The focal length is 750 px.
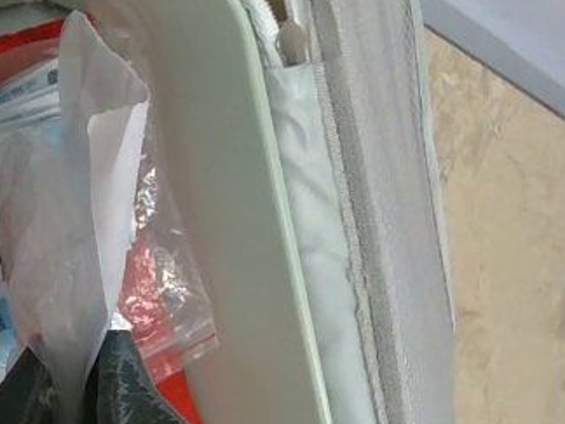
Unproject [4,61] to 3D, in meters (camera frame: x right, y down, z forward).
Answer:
(-0.086, -0.047, 0.220)

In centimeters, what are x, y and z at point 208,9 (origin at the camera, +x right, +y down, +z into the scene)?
(-2.2, -5.9, 22.0)

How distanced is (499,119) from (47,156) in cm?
46.2

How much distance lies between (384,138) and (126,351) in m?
0.180

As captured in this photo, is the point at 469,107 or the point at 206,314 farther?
the point at 469,107

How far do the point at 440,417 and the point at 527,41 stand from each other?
33.0cm

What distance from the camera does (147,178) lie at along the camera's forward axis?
0.821 feet

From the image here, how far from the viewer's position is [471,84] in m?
0.516

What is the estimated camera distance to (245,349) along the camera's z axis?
0.894 feet

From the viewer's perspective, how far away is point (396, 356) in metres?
0.262

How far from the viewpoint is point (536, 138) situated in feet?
1.958

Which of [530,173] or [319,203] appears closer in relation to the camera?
[319,203]

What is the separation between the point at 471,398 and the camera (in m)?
0.534

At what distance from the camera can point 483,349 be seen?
0.546m

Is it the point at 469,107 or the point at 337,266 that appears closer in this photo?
the point at 337,266

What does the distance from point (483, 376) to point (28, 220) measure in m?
0.468

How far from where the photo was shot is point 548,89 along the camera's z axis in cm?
64.6
